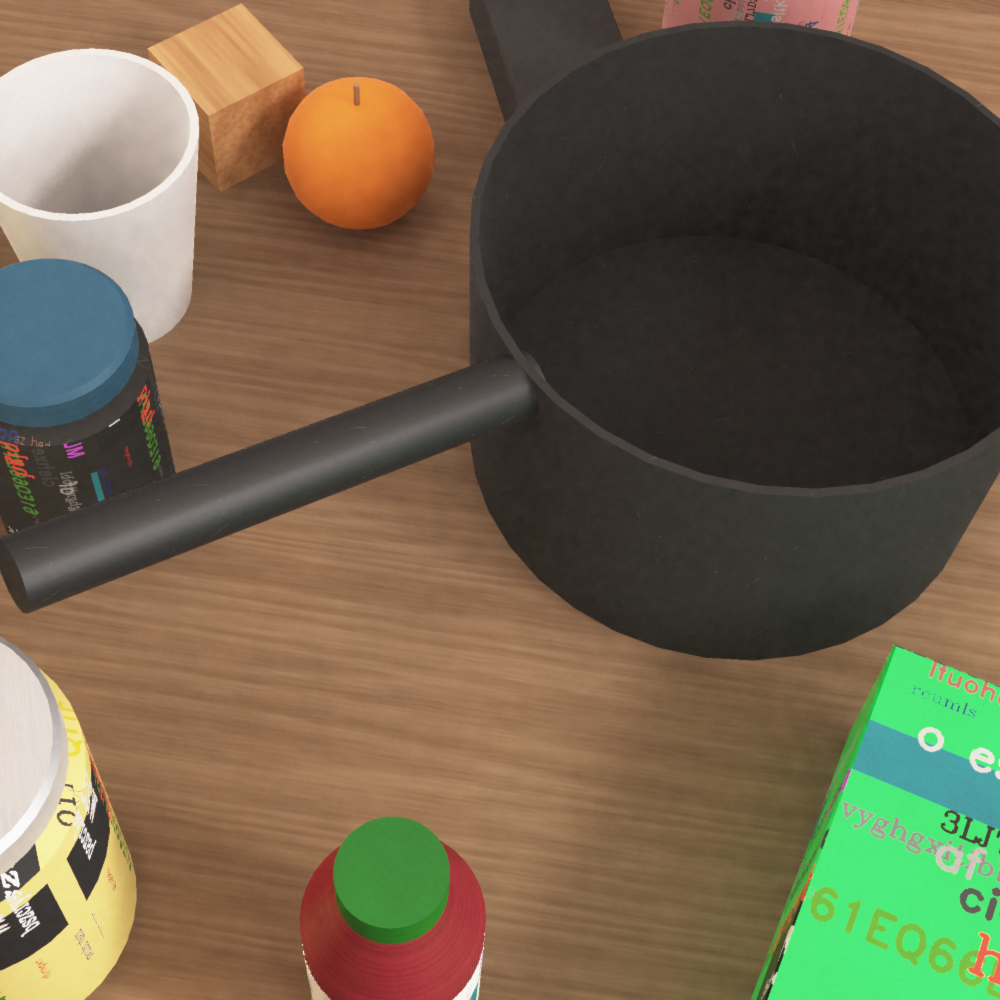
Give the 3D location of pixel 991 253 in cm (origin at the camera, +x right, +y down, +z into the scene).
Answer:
(17.7, -8.9, 63.6)

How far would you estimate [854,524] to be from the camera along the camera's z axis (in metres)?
0.543

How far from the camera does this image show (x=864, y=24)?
2.606 feet

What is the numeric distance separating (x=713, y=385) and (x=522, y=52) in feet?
0.557

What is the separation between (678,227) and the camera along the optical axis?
71.4cm

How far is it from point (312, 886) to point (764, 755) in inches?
7.38

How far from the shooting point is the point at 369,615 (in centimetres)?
62.7

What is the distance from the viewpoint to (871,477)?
662 mm

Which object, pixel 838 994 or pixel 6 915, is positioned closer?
pixel 6 915

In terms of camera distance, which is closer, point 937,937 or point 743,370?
point 937,937

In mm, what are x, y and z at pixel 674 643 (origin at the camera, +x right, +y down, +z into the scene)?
(61, 50, 619)

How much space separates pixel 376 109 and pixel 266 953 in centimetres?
31.9

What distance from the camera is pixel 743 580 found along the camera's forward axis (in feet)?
1.877

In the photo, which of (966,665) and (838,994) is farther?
(966,665)

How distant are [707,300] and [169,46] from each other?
0.239 m

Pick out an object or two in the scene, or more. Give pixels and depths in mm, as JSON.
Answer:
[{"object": "cube", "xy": [235, 92], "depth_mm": 696}, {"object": "pot", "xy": [698, 330], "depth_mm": 695}]

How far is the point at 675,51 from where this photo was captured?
0.632 meters

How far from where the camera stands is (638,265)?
2.331 feet
